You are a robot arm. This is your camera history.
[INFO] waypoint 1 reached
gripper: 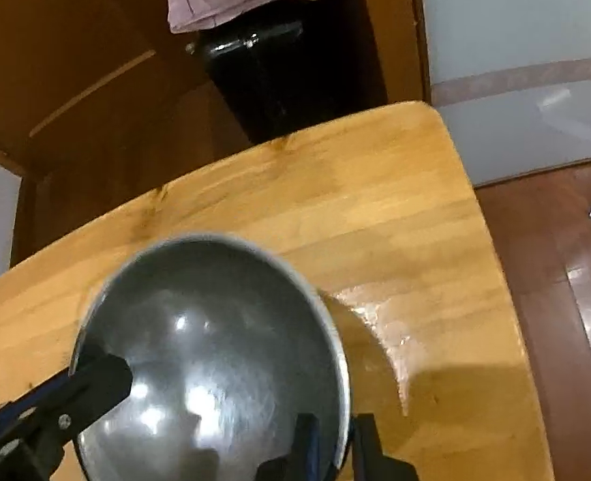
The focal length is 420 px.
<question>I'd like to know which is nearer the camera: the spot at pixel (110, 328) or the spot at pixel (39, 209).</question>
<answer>The spot at pixel (110, 328)</answer>
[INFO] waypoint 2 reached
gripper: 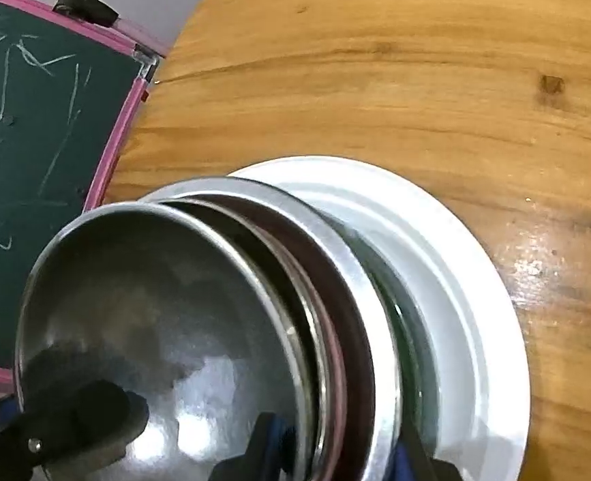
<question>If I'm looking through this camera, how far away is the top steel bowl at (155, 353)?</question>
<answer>13.5 centimeters</answer>
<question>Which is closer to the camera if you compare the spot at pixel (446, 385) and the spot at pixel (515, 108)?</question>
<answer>The spot at pixel (446, 385)</answer>
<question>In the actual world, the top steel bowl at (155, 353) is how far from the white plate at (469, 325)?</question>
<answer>11.5 centimeters</answer>
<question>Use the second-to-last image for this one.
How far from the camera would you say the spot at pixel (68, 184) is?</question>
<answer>132.1 centimeters</answer>
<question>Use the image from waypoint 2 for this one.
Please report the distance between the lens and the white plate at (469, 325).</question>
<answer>14.5 centimeters</answer>
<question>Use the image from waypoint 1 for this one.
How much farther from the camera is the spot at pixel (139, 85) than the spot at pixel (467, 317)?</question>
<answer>103.6 centimeters</answer>
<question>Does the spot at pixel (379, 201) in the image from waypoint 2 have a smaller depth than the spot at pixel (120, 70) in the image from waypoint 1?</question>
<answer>Yes</answer>
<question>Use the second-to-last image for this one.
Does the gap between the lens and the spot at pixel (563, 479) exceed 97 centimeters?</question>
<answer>No</answer>
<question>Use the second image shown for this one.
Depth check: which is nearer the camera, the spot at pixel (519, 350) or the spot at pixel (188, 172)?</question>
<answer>The spot at pixel (519, 350)</answer>
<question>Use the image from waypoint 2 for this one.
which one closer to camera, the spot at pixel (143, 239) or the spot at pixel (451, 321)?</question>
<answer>The spot at pixel (143, 239)</answer>
